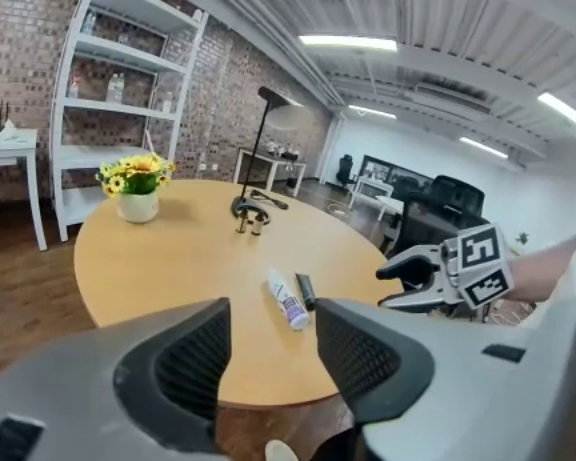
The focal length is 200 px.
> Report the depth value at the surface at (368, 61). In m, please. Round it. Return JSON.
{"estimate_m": 2.4}
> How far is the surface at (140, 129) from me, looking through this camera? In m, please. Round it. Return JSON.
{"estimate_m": 1.7}
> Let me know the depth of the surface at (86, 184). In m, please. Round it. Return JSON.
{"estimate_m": 1.4}
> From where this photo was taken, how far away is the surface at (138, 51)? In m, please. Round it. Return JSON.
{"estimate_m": 0.8}
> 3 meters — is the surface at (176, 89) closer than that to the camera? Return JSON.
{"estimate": true}
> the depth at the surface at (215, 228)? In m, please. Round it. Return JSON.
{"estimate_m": 0.6}
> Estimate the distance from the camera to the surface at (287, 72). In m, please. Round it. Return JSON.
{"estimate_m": 3.1}
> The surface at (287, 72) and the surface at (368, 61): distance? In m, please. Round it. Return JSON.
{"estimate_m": 1.5}
